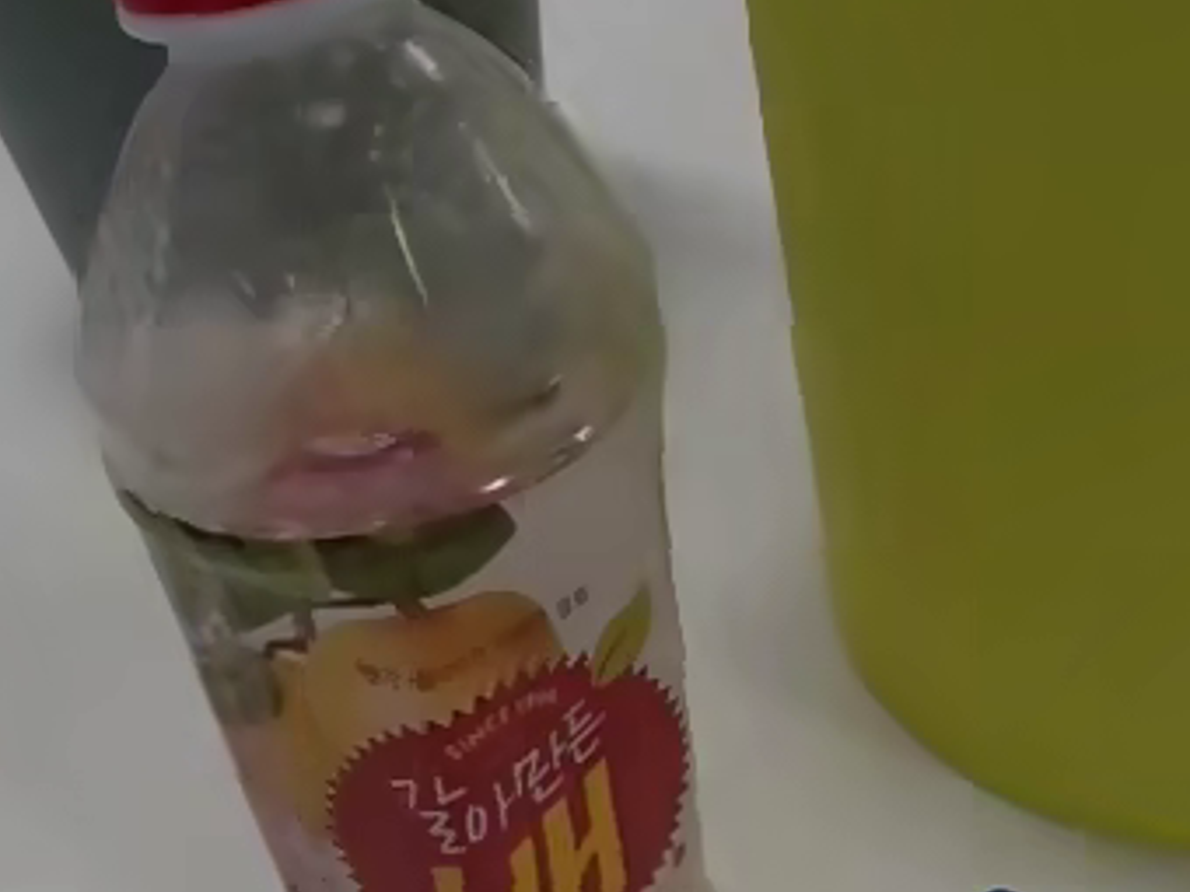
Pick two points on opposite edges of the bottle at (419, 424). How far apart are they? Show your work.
Real size ≈ 6.2 cm
Edge pixels: (127, 510), (662, 354)
Apparent size = √((662 − 127)² + (510 − 354)²) = 557 px
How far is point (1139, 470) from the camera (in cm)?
20.6
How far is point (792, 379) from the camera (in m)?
0.42
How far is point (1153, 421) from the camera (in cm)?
19.9
